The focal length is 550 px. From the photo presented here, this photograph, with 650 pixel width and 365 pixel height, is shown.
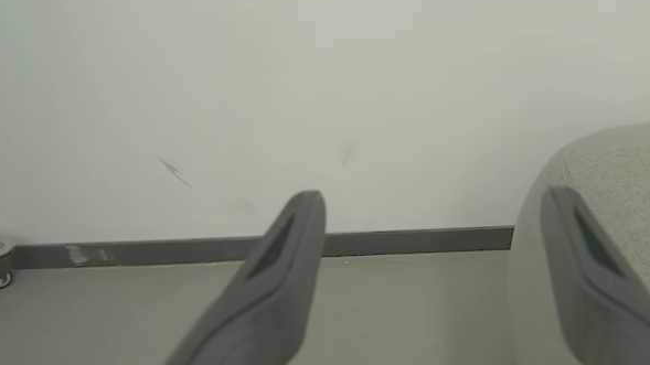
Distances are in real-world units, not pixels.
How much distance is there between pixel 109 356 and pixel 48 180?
293mm

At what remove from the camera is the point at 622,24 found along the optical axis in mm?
657

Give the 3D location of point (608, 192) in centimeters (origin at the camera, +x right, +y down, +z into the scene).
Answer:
(21.4, 0.8, 39.5)

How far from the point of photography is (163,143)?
2.781 feet

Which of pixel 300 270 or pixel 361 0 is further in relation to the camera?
pixel 361 0

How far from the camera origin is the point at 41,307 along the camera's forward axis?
91.0 cm

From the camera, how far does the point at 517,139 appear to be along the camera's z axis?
0.765m

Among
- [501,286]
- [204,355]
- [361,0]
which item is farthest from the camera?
[501,286]

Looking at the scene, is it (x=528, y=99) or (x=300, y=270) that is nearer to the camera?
(x=300, y=270)

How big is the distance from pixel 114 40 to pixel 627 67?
2.233ft

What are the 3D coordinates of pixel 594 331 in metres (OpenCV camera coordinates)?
(0.041, 0.023, 0.079)

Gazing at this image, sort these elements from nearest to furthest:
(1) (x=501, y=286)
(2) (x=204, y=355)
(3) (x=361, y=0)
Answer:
(2) (x=204, y=355) < (3) (x=361, y=0) < (1) (x=501, y=286)

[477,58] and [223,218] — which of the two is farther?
[223,218]

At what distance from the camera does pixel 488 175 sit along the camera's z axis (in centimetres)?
80.5

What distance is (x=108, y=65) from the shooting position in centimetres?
79.2

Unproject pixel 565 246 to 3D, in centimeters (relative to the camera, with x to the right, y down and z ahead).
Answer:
(4.1, 1.1, 9.0)

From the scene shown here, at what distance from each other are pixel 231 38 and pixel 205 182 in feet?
0.772

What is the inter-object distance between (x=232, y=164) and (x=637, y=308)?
0.799 meters

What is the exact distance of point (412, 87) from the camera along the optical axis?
2.447ft

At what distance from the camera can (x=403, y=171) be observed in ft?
2.691

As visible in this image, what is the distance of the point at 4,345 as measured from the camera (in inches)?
33.38

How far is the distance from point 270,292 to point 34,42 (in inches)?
32.32

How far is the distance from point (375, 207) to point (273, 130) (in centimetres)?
19.6
